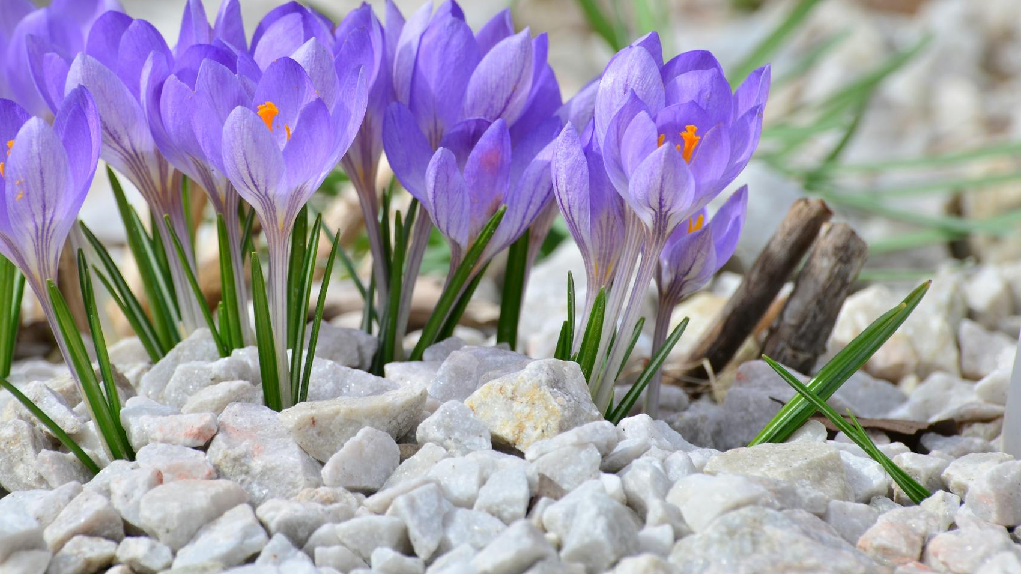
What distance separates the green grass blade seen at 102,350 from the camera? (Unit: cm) 41.9 centimeters
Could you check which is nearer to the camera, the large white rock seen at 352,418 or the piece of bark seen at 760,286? the large white rock
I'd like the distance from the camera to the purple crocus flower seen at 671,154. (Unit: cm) 39.0 centimeters
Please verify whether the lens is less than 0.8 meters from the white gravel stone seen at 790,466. yes
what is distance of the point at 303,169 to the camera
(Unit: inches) 15.9 inches
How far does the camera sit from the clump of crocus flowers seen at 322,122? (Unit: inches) 15.7 inches
